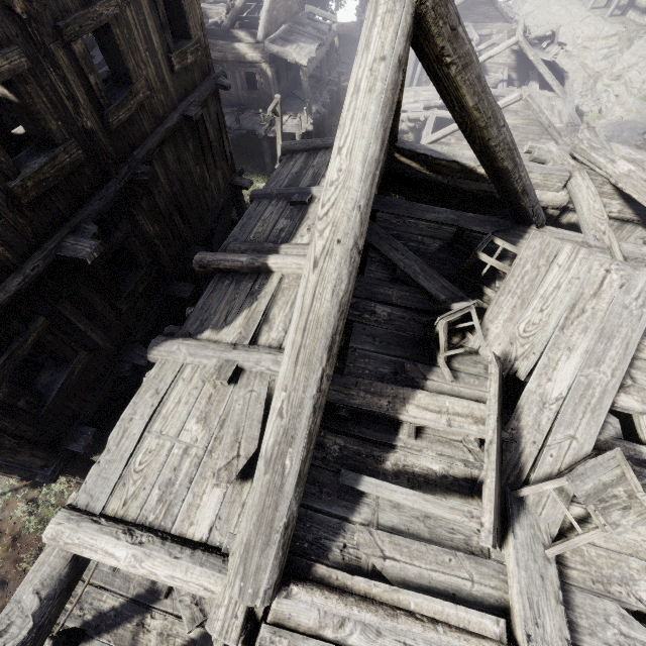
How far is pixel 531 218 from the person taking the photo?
562 cm

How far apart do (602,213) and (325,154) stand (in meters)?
5.88

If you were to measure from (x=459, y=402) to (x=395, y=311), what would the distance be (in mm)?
1437

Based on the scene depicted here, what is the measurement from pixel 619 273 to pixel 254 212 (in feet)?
19.5

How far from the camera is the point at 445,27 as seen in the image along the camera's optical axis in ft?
9.55

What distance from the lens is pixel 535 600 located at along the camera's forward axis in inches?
112

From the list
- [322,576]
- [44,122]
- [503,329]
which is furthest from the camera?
[44,122]

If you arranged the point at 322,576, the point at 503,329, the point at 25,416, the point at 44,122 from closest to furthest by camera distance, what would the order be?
the point at 322,576
the point at 503,329
the point at 44,122
the point at 25,416

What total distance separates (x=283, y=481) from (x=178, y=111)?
8.18m

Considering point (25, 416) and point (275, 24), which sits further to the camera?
point (275, 24)

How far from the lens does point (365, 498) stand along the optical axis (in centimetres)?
343

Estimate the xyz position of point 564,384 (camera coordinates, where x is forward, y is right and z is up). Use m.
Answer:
(3.56, 2.66, -0.67)

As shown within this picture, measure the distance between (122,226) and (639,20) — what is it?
4796cm

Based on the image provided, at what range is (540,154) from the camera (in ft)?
27.8

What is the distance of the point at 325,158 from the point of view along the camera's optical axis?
7.66 metres

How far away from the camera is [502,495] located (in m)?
3.39

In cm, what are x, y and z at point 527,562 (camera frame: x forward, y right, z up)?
(300, 190, -223)

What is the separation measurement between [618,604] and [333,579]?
2.64m

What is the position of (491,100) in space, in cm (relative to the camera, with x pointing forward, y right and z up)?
(365, 190, 252)

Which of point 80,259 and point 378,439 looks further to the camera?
point 80,259

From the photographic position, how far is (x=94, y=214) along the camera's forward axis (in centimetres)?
561

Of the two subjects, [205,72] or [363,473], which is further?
[205,72]

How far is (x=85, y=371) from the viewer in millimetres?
6242
